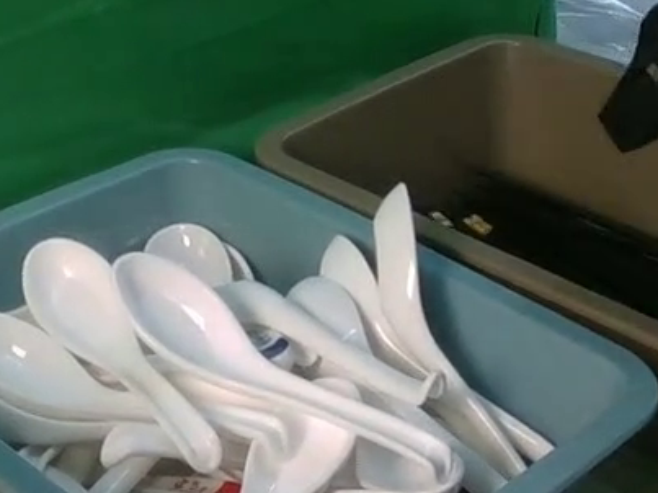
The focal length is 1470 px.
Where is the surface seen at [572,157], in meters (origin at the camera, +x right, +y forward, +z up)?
(0.149, 0.899, 0.055)

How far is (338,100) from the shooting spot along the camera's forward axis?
83.1 centimetres

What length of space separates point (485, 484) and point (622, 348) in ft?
0.263

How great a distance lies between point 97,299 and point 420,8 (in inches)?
13.49

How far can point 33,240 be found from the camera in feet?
2.347

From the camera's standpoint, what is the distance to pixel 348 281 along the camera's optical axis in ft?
2.185

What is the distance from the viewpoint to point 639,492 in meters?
0.669

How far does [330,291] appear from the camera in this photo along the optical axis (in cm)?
65.8

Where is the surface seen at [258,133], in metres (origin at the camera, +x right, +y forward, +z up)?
(-0.040, 0.847, 0.065)

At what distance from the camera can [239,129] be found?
836 millimetres

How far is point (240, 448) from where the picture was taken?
1.948 feet

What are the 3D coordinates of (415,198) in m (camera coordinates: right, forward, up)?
(0.052, 0.884, 0.029)

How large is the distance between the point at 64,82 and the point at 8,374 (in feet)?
0.579

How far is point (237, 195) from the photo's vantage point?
0.761 m

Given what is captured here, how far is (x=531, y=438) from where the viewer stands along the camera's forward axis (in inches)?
24.73
